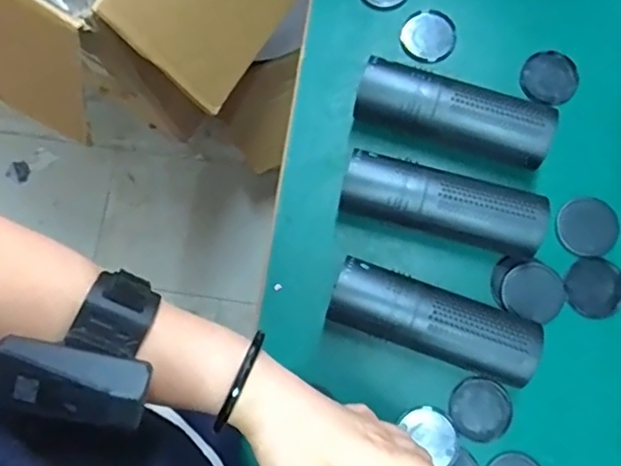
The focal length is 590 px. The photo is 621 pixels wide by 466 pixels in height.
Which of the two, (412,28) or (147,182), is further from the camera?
(147,182)

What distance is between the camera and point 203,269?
1257 mm

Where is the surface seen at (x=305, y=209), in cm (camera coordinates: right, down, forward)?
(-0.4, -2.1, 53.0)

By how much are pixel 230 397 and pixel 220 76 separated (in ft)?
1.438

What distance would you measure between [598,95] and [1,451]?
547 millimetres

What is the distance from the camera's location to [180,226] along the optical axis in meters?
1.290

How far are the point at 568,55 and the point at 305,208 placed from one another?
0.950ft

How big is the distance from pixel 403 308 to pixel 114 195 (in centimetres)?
100.9

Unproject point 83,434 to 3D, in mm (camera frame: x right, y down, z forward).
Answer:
(-120, 107, 311)

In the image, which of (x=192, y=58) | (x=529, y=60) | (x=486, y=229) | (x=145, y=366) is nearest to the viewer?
(x=145, y=366)

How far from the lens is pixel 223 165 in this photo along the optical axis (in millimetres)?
1310

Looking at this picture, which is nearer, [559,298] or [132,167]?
[559,298]

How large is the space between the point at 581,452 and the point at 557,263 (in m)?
0.155

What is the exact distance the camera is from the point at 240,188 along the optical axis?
4.224 feet

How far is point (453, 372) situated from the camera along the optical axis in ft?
1.603

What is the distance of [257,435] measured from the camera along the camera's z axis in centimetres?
31.7

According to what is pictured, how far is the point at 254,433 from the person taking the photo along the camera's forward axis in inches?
12.47

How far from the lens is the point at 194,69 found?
24.95 inches

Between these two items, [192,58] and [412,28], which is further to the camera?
[192,58]

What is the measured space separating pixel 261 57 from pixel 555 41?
1.674 feet

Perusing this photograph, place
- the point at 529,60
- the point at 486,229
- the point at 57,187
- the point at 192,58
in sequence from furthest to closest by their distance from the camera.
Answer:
the point at 57,187 → the point at 192,58 → the point at 529,60 → the point at 486,229

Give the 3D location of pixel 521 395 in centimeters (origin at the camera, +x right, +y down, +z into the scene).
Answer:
(17.7, 13.6, 49.1)

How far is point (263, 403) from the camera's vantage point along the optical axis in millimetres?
319
